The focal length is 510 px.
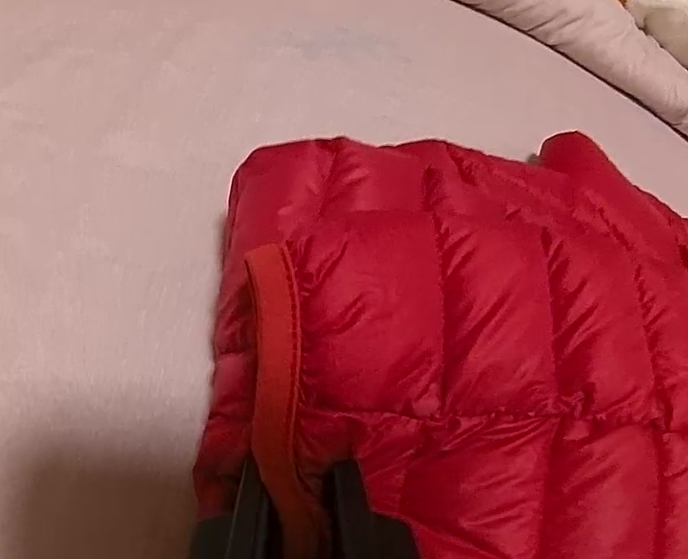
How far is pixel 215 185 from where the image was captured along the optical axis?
0.195m

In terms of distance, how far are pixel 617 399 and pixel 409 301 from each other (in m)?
0.071

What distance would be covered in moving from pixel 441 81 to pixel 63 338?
285 mm

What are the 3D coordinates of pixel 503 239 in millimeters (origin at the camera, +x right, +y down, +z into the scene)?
(49, -13, 153)

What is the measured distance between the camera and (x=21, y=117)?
0.614 feet

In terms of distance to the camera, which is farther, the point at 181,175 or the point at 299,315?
the point at 181,175

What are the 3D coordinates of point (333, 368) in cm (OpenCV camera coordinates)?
(-0.2, 2.1, 11.7)

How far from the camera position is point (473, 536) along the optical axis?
10.5 centimetres

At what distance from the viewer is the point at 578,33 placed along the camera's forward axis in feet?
1.533

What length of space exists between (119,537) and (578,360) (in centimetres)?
13.7

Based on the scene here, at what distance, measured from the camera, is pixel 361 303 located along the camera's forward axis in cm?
12.5

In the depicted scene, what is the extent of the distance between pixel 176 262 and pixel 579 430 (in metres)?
0.138

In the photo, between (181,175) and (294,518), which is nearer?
(294,518)

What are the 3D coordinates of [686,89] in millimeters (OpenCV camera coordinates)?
(429, -253, 499)

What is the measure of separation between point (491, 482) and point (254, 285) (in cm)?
7.5

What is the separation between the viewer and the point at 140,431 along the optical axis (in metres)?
0.129

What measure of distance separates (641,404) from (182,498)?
0.455 ft

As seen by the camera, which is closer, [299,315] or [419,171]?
[299,315]

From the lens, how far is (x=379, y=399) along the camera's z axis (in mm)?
118

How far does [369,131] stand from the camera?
0.835 feet

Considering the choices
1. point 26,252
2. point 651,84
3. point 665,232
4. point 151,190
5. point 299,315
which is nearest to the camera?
point 299,315

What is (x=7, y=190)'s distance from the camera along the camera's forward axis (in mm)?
162

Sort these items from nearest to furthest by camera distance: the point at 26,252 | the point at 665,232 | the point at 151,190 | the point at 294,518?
the point at 294,518 → the point at 26,252 → the point at 151,190 → the point at 665,232
